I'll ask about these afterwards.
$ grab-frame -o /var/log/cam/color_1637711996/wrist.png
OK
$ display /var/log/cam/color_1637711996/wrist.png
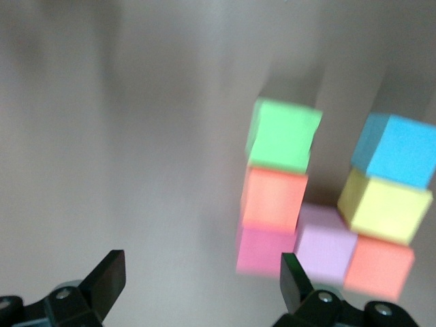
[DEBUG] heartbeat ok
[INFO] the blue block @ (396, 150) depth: 257 millimeters
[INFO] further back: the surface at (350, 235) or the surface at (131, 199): the surface at (131, 199)
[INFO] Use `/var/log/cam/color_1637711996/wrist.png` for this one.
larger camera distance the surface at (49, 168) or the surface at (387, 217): the surface at (49, 168)
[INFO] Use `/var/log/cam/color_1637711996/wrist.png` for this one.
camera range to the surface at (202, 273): 377 millimeters
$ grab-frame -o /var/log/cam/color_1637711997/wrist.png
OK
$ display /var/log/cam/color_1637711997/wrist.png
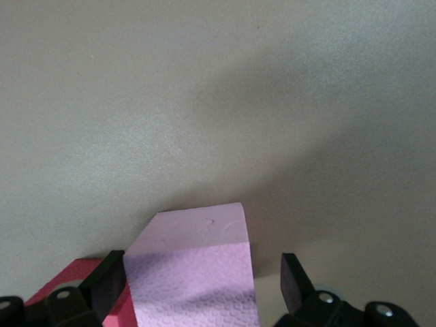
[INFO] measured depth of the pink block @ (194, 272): 123 millimeters
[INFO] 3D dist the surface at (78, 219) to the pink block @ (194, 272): 112 millimeters
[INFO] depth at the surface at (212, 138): 176 millimeters
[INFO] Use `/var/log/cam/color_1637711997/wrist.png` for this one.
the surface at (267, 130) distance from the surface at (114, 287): 127 millimeters
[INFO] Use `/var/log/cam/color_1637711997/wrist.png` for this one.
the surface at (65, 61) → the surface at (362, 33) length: 189 millimeters
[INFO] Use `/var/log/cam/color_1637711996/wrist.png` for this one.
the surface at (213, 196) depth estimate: 343 millimeters
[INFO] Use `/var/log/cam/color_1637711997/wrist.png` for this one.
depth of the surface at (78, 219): 189 millimeters
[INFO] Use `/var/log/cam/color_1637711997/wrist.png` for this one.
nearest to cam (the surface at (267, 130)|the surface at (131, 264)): the surface at (131, 264)
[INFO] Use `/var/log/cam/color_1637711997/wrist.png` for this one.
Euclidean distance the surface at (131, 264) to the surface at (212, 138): 91 millimeters
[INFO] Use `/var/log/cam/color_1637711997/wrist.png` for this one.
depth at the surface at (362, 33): 161 millimeters
